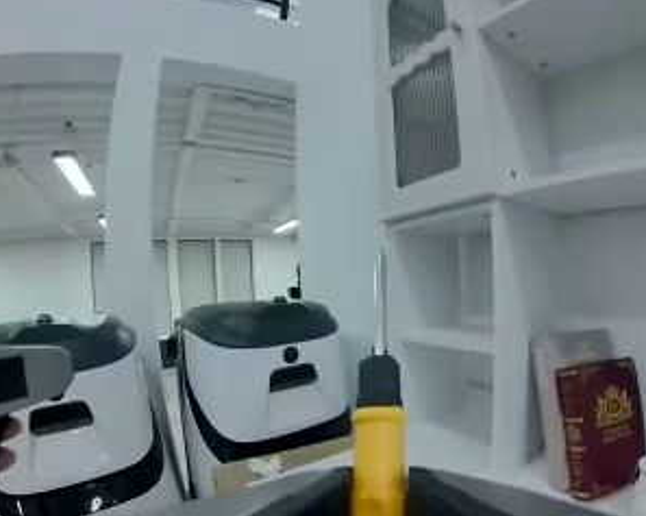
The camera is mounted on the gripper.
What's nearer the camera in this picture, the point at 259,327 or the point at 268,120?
The point at 259,327.

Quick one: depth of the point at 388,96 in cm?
74.0 cm.

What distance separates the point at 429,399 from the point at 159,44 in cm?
219.1 cm.

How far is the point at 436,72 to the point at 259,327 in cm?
84.3 cm.

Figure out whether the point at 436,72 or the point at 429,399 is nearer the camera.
The point at 436,72.

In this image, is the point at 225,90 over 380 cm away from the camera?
Nope.

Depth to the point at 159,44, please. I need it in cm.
168.9 cm.

